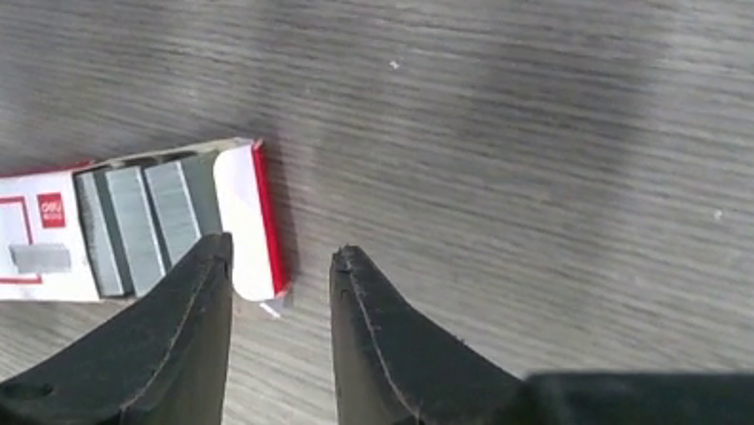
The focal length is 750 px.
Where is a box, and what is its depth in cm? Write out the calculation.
Position in the image: (84, 231)
Opposite edges: (94, 162), (114, 298)
Span in the image = sqrt((114 - 94)^2 + (298 - 162)^2) = 137 px
Actual span: about 3.9 cm
Depth = focal length * actual span / span in the image = 750 * 3.9 / 137 = 21.4 cm
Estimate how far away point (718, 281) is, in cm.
14.1
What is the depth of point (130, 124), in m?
0.206
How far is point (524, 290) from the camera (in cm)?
16.0
